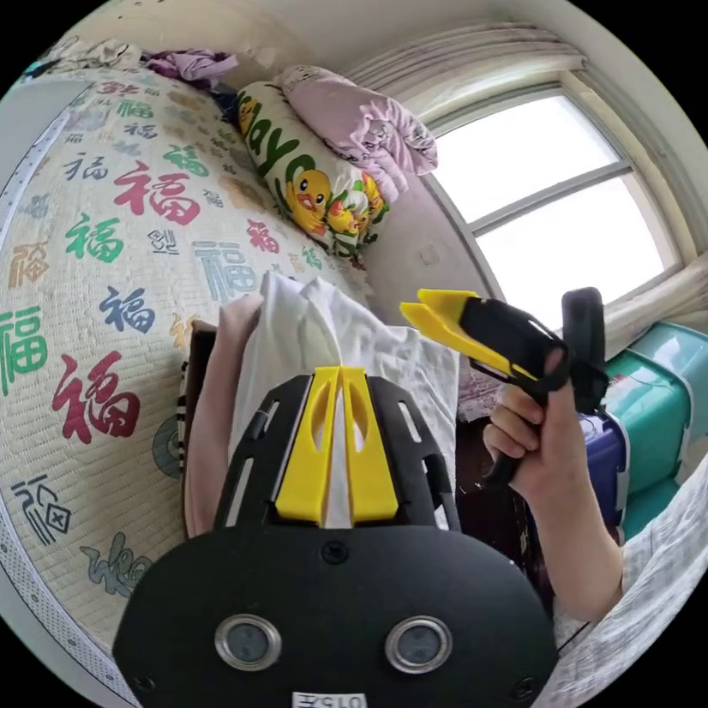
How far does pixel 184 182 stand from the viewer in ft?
1.376

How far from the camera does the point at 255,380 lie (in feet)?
0.652

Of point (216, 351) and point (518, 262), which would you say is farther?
point (518, 262)

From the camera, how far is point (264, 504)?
2.27 inches

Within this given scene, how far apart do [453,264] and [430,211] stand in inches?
11.87

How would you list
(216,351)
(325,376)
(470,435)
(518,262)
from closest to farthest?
(325,376)
(216,351)
(470,435)
(518,262)

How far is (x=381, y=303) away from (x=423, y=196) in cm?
62.1

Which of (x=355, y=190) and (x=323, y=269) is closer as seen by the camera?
(x=355, y=190)

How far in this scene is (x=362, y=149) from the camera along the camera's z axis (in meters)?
0.620

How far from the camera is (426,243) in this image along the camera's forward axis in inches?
44.64

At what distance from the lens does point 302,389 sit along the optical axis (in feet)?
0.333

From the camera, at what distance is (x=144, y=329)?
26.6cm

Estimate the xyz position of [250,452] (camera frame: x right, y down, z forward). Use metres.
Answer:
(-0.035, 0.033, 0.072)

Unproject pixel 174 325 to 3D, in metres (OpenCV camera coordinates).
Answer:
(-0.281, -0.048, 0.312)

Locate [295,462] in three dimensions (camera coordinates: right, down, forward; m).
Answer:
(-0.019, 0.035, 0.071)

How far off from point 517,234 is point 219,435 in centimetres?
158.6

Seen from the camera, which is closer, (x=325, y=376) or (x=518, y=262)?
(x=325, y=376)

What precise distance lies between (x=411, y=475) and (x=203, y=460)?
234 mm

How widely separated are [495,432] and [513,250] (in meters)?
1.405

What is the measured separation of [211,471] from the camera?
20.0cm

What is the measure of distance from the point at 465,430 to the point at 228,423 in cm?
96.7

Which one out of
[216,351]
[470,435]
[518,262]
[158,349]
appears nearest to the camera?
[216,351]

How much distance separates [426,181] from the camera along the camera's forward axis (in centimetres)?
108.2
